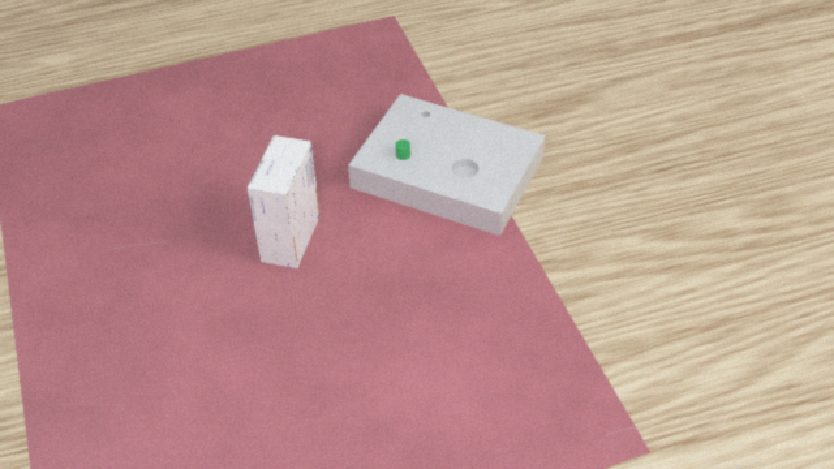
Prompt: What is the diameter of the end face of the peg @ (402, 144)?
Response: About 1 centimeter.

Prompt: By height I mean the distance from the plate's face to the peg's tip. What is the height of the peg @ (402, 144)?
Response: About 1 centimeter.

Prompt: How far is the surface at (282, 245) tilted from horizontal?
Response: About 90°.

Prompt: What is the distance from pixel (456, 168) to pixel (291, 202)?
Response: About 12 centimeters.

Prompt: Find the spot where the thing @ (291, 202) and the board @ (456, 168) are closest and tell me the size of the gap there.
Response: About 3 centimeters.

